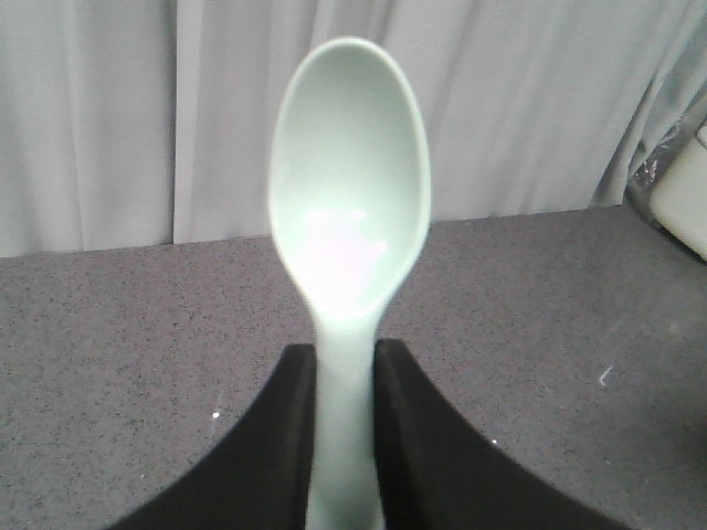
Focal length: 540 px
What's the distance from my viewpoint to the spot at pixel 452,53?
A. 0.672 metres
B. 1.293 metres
A.
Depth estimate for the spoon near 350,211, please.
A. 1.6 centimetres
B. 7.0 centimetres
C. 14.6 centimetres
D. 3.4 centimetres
C.
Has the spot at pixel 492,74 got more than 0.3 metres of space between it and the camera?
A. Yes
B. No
A.
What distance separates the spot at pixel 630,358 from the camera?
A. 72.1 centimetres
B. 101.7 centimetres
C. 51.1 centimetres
A.
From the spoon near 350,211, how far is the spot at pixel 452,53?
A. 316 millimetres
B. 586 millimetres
B.
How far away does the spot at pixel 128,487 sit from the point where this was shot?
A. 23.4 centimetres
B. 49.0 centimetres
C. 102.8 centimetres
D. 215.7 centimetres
B.
